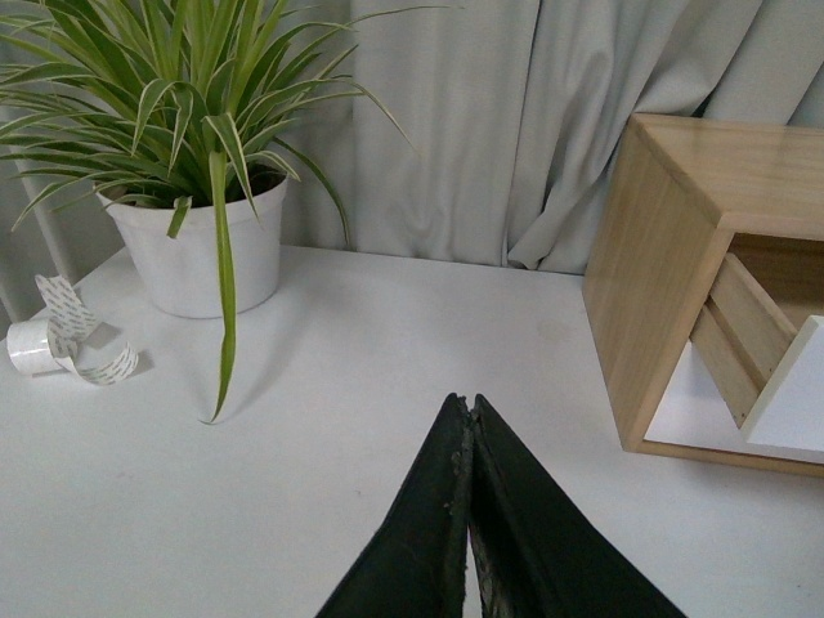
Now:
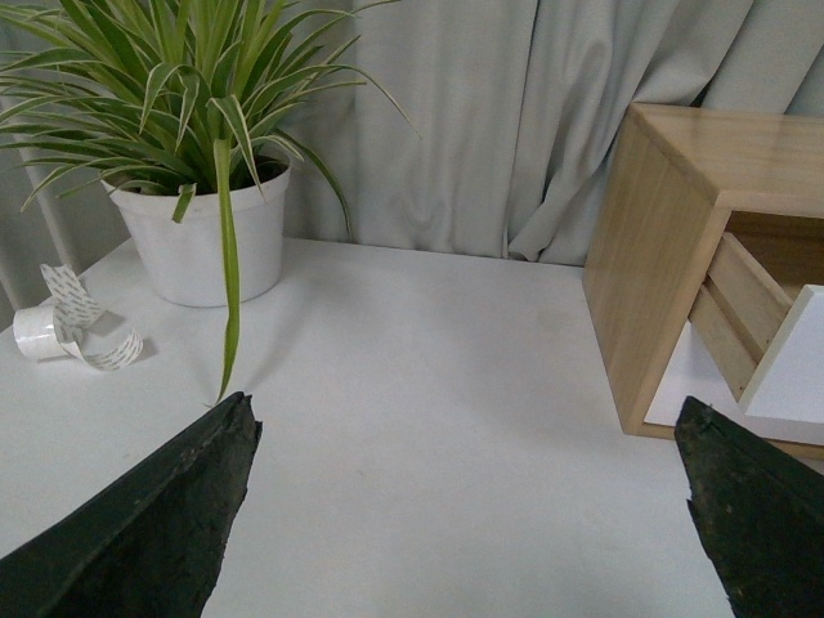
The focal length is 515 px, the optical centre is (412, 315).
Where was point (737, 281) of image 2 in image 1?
[739, 304]
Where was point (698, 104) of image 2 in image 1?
[700, 115]
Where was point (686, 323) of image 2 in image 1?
[687, 343]
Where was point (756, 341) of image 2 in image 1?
[758, 367]
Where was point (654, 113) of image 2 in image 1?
[656, 125]
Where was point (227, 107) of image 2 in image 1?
[221, 126]
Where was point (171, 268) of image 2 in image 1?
[167, 280]
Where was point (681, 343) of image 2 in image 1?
[682, 361]
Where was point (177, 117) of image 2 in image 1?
[172, 132]
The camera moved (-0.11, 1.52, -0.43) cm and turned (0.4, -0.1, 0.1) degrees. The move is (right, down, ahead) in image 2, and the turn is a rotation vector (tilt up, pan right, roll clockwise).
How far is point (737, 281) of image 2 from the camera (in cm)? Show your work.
Match in image 1: (739, 304)
Lens distortion: small
Corrected for the turn = (739, 304) rotated by (-0.4, 0.1, -0.1) degrees = (740, 307)
Parallax in y = 307 − 281 = 26 px
Pixels from centre = 307 − 315 = -8 px
Depth = (focal length × move down − pixels from centre × move ahead) ÷ parallax = (515 × 1.52 − (-8) × (-0.43)) ÷ 26 = (782.8 − 3.44) ÷ 26 = 779.36 ÷ 26 = 30.0 cm
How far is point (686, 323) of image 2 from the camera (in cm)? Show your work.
Match in image 1: (687, 343)
Lens distortion: small
Corrected for the turn = (687, 343) rotated by (-0.4, 0.1, -0.1) degrees = (688, 346)
Parallax in y = 346 − 323 = 23 px
Pixels from centre = 346 − 315 = 31 px
Depth = (focal length × move down − pixels from centre × move ahead) ÷ parallax = (515 × 1.52 − 31 × (-0.43)) ÷ 23 = (782.8 − (-13.33)) ÷ 23 = 796.13 ÷ 23 = 34.6 cm
